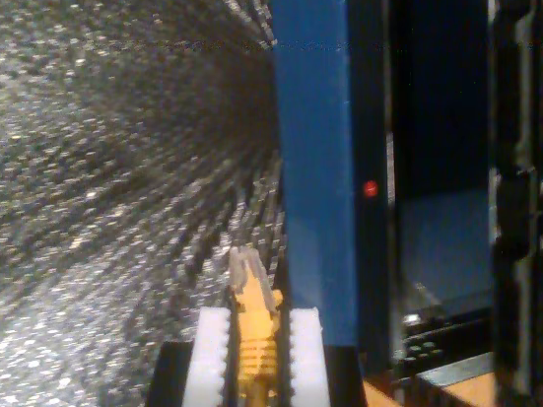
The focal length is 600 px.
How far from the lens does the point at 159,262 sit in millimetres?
335

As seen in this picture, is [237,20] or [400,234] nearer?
[237,20]

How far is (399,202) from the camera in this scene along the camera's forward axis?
1.375 ft

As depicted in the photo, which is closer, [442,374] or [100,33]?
[100,33]

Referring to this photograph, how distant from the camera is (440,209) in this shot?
1.455ft

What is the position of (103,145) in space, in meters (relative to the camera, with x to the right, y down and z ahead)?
(-0.088, -0.031, 0.316)

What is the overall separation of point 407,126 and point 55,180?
0.234 metres

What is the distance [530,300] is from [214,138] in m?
0.186

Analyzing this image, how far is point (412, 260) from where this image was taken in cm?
44.3

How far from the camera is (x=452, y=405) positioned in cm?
39.7

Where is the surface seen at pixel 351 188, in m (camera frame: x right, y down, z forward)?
(0.056, -0.010, 0.424)

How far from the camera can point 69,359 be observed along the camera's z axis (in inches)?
12.53

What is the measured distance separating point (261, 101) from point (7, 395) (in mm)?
210

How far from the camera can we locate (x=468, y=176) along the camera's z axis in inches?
17.55

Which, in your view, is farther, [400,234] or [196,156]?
[400,234]

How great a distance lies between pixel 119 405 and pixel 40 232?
0.106 meters

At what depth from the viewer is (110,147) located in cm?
31.8
